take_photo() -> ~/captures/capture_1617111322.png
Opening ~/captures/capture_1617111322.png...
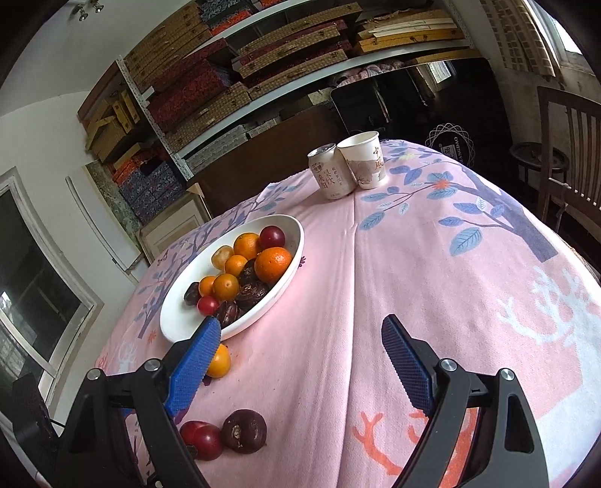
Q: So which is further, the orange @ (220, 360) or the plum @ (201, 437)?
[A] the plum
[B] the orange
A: B
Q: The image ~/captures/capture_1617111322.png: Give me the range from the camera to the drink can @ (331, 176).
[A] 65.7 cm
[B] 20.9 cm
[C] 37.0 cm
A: C
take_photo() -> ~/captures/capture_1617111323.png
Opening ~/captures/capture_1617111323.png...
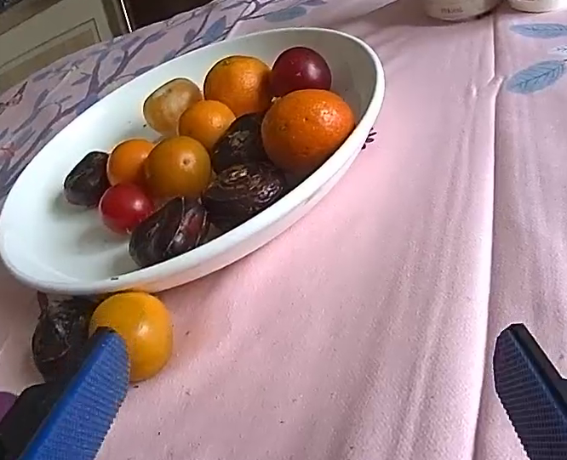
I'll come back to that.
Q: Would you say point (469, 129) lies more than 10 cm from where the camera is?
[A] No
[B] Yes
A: B
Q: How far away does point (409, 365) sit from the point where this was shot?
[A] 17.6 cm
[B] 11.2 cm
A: A
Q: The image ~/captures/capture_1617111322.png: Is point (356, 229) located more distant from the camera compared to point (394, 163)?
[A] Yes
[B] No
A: B
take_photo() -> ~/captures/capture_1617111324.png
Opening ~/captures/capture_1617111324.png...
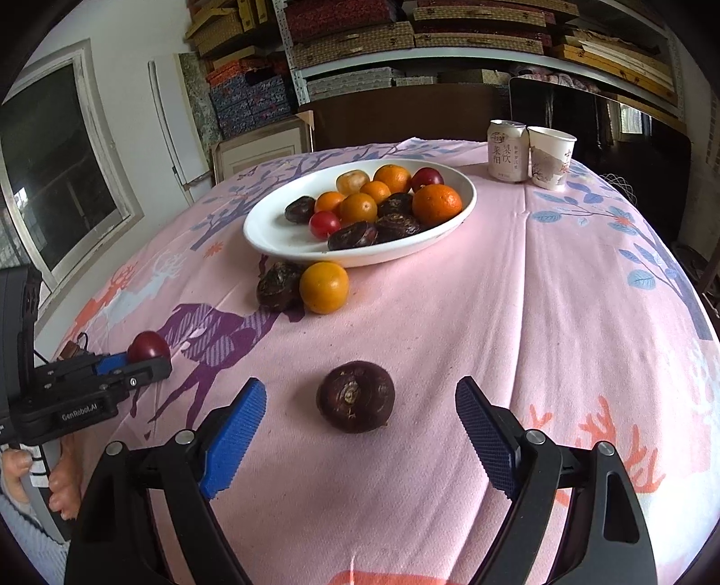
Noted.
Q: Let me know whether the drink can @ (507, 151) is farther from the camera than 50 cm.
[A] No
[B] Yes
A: A
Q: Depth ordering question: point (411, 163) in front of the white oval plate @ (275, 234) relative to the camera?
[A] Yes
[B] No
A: B
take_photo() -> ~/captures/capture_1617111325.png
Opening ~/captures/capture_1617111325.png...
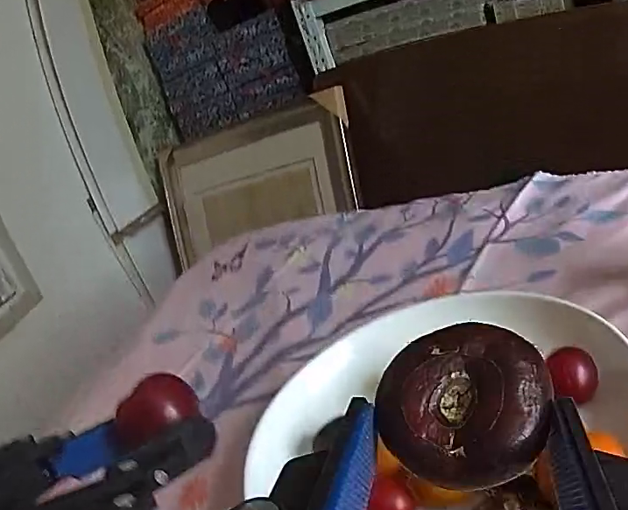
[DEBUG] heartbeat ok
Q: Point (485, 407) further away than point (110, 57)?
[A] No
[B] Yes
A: A
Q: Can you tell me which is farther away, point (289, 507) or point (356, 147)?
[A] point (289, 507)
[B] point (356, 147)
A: B
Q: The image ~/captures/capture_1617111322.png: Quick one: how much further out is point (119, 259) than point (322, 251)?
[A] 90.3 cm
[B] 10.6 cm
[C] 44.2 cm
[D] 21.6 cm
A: A
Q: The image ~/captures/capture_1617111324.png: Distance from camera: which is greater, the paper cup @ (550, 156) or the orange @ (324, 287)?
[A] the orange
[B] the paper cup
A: B
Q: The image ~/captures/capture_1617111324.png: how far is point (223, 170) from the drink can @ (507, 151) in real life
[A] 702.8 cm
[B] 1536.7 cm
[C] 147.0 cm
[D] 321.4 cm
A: C
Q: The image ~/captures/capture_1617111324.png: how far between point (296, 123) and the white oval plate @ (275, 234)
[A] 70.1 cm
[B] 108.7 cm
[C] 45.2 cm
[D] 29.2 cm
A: B
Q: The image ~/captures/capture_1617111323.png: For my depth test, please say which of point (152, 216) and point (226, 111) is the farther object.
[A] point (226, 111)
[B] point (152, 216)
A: A
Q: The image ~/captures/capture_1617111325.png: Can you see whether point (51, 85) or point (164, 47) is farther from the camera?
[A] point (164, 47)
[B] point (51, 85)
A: A
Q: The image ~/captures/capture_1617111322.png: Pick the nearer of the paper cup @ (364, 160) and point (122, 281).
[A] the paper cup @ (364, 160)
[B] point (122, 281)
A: A
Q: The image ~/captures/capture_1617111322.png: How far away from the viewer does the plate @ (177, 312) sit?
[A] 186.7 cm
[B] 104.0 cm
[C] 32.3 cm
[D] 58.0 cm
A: C
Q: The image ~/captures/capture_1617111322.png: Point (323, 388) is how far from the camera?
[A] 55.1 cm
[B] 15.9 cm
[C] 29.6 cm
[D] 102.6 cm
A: B
